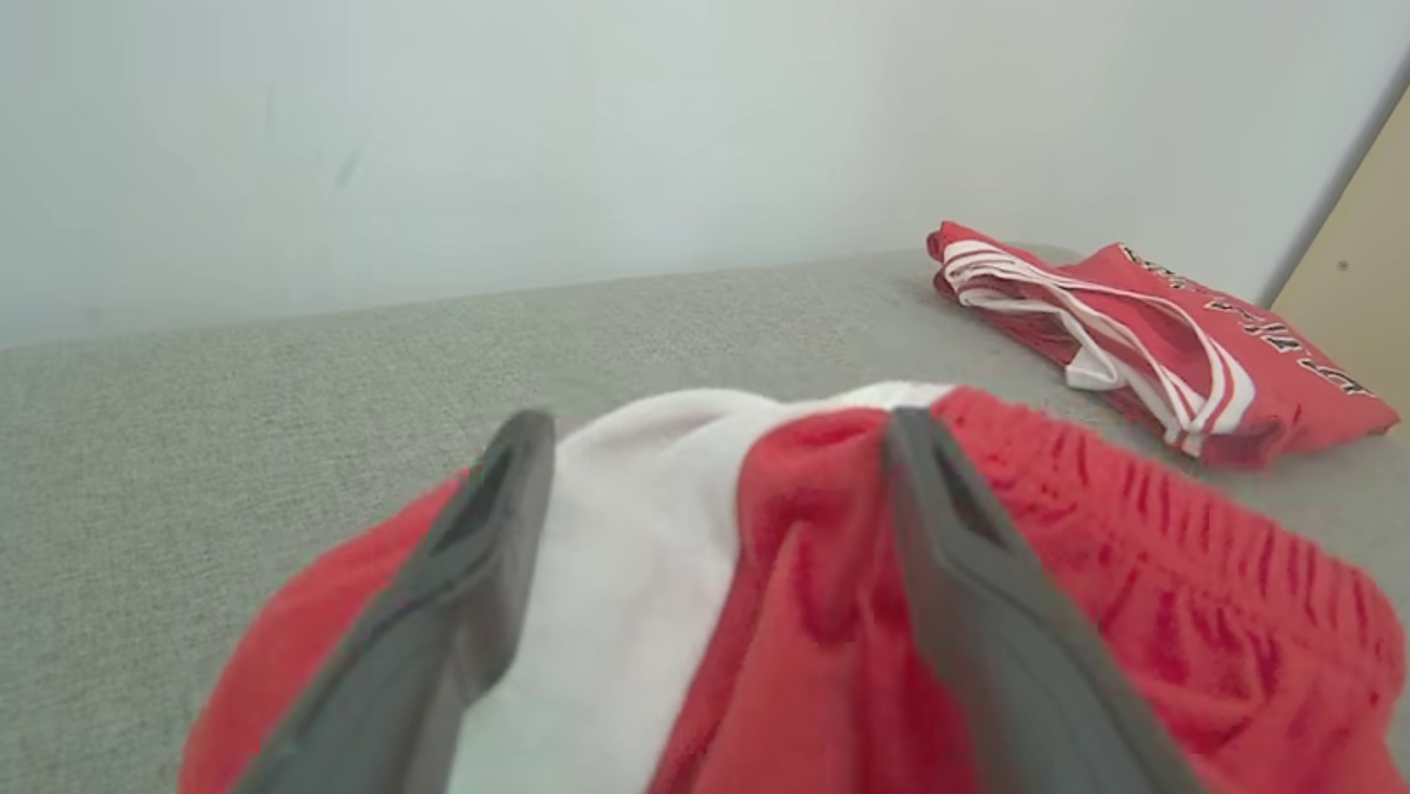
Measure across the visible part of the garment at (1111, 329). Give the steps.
Real span ≈ 21.8 cm
Edge pixels: (927, 246), (1351, 439)
Apparent span = sqrt((1351 - 927)^2 + (439 - 246)^2) = 466 px
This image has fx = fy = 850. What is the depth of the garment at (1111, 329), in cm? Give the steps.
Depth = focal length * real span / apparent span = 850 * 21.8 / 466 = 39.8 cm
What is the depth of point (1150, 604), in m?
0.116
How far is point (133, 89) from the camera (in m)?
0.386
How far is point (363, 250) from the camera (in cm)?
48.9
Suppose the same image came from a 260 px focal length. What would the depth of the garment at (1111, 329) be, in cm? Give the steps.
Depth = focal length * real span / apparent span = 260 * 21.8 / 466 = 12.2 cm
